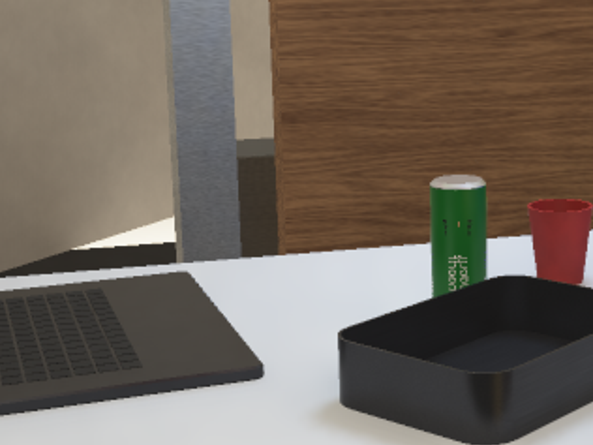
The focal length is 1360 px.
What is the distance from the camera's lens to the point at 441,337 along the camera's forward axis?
3.862ft

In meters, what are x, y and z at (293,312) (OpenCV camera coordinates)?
(-0.002, 0.087, 1.334)

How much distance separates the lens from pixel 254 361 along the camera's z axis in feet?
3.795

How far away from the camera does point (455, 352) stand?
1.181 m

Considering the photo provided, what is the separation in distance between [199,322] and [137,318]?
0.063 m

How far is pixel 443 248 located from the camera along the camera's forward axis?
1257 mm

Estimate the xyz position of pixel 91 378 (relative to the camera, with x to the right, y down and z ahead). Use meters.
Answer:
(-0.165, 0.126, 1.137)

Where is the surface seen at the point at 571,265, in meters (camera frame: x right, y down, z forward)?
(0.281, 0.045, 1.371)

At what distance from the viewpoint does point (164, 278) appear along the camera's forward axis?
1.436 m

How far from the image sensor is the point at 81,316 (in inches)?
51.66

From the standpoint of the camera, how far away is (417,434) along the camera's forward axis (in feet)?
3.307

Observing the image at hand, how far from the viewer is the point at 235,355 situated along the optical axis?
3.852 feet

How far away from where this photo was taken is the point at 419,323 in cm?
115.4
